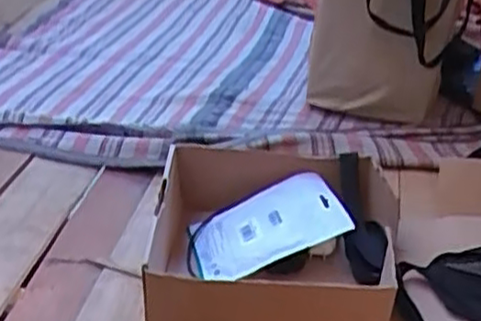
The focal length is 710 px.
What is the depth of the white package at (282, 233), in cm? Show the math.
Edge pixels: (187, 267), (337, 196)
True span ≈ 20.8 cm
Apparent span = √((337 - 187)² + (267 - 196)²) = 166 px
Distance from the camera = focal length · true span / apparent span = 710 · 20.8 / 166 = 89.0 cm
